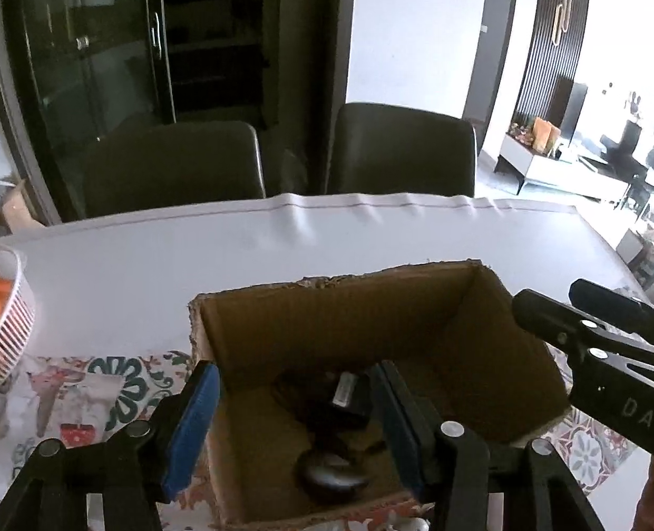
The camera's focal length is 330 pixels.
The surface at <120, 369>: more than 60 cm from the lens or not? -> No.
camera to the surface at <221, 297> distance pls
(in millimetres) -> 198 mm.
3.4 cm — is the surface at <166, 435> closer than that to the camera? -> No.
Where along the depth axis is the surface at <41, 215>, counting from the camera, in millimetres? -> 1169 mm.
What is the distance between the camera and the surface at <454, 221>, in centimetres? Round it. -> 56 cm.
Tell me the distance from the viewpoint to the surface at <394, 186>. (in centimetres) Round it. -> 76 cm.
